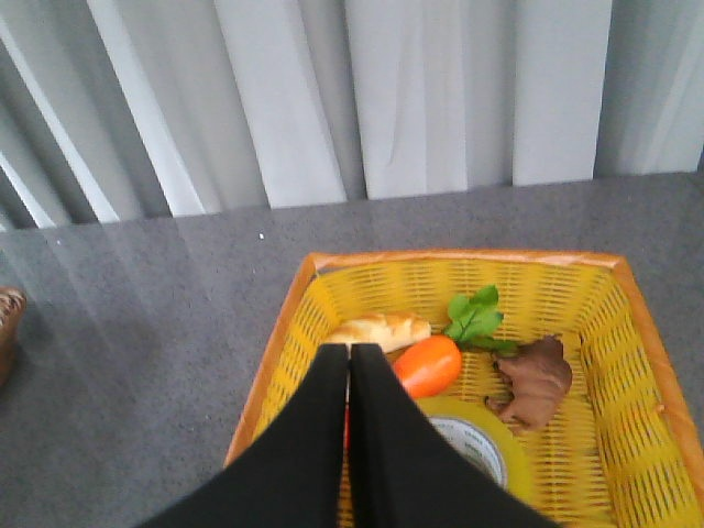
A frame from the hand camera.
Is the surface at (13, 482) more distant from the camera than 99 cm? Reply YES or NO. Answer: NO
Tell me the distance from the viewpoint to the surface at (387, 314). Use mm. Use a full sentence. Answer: The distance from the camera to the surface at (387, 314) is 478 mm.
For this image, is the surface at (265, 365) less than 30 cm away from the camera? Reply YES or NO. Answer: NO
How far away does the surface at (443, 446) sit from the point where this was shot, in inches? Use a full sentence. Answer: From where the picture was taken, the surface at (443, 446) is about 3.0 in away.
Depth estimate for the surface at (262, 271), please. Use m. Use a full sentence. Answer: Along the camera's viewing axis, the surface at (262, 271) is 0.621 m out.
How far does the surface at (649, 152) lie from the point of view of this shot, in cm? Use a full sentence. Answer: The distance between the lens and the surface at (649, 152) is 62.5 cm.
